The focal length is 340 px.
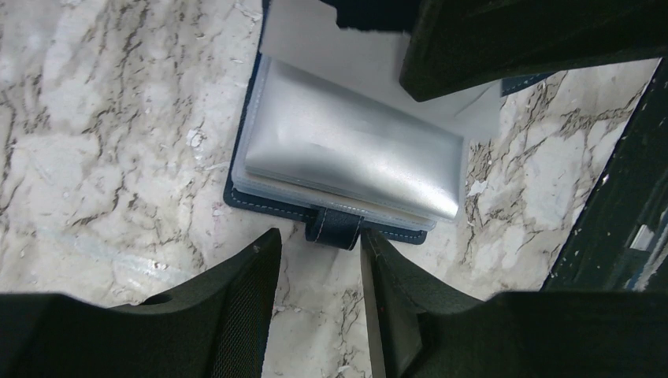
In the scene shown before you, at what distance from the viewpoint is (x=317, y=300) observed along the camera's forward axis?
177 mm

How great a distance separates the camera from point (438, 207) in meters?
0.14

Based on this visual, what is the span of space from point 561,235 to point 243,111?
0.642 feet

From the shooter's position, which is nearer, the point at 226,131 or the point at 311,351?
the point at 226,131

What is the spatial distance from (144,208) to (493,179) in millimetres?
176

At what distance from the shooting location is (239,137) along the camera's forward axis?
151 mm

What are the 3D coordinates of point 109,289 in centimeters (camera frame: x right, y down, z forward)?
(-10.3, 4.4, 15.3)

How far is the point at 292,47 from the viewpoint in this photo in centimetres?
11.5

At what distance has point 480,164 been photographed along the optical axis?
0.18m

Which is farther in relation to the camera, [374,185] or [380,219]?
[380,219]

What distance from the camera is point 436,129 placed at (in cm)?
13.5

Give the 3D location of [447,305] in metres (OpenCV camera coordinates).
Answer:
(0.023, 0.023, 0.069)

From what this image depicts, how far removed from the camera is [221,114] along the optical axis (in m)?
0.15

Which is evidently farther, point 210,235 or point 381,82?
point 210,235

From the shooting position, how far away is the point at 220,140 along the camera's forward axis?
0.15 metres

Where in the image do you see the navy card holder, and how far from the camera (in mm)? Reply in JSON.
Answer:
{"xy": [346, 157], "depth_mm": 131}

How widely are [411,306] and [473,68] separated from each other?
2.68 inches
